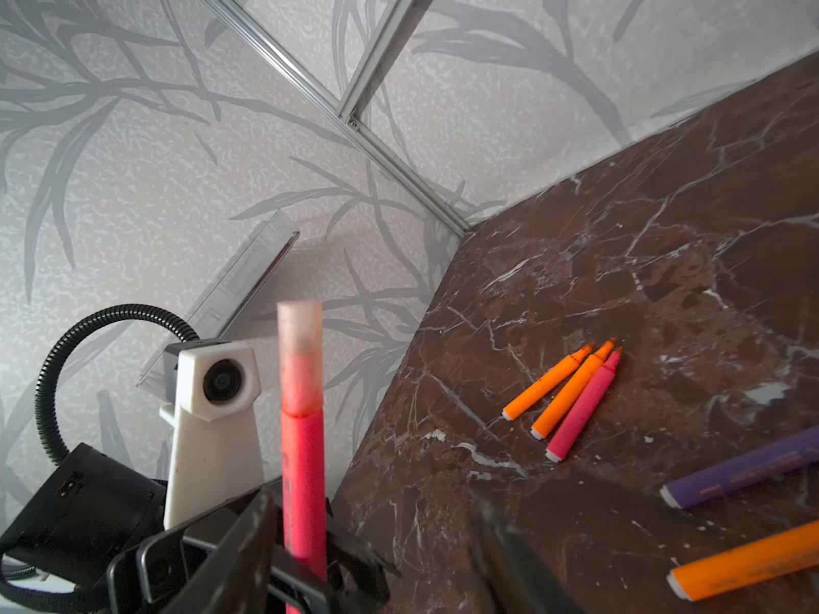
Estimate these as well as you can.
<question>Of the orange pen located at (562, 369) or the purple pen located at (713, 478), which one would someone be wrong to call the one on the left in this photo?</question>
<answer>the purple pen</answer>
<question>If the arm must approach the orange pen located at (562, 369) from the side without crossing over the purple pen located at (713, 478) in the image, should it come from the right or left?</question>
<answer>left</answer>
